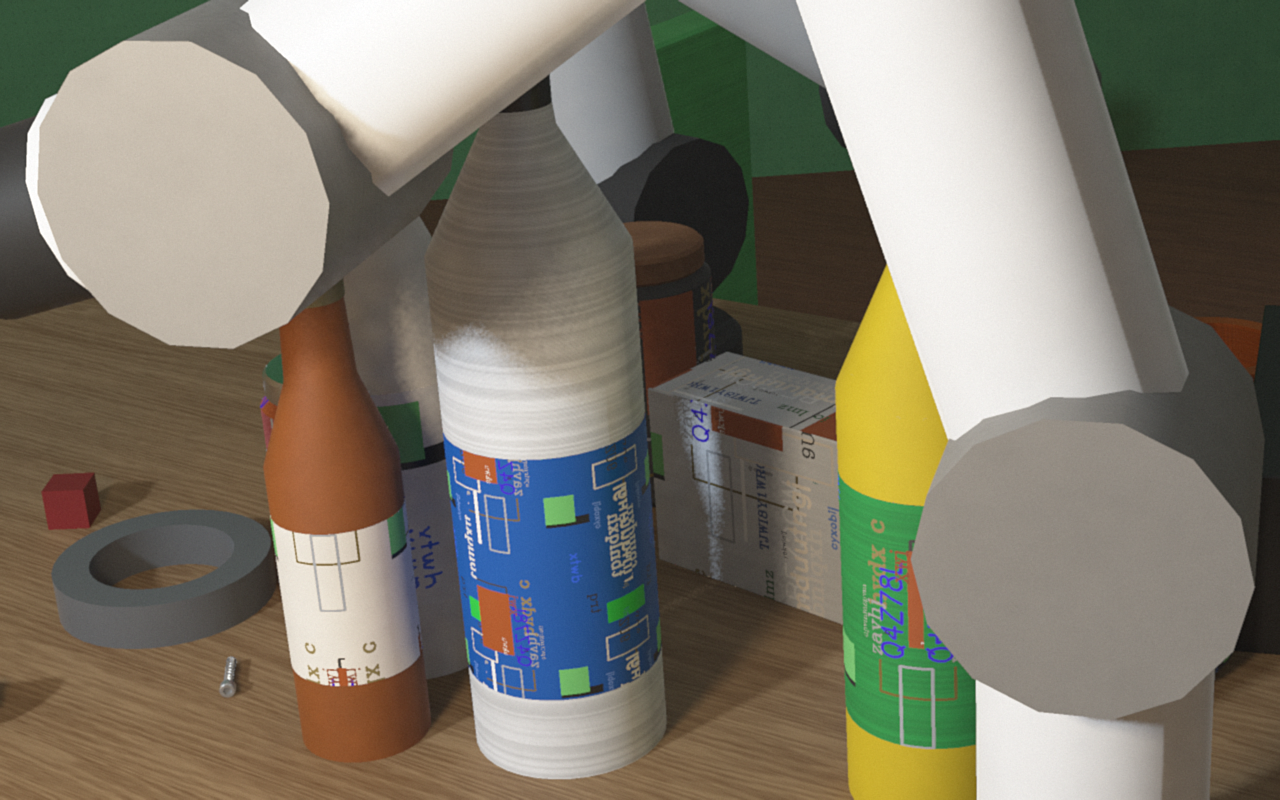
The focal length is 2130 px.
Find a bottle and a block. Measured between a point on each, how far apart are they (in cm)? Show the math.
Bottle: at (343, 549), depth ≈ 92.7 cm
Block: at (71, 501), depth ≈ 121.6 cm
Difference across the image ≈ 19.6 cm
Depth difference = 121.6 - 92.7 = 28.9 cm
Total distance = √(difference across the image² + depth difference²) = √(19.6² + 28.9²) = 34.9 cm
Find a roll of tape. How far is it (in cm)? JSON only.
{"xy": [169, 606], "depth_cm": 107.6}
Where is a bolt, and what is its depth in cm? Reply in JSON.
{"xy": [229, 679], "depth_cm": 103.5}
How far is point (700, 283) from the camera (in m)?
1.161
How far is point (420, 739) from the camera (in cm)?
98.2
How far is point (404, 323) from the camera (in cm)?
96.8
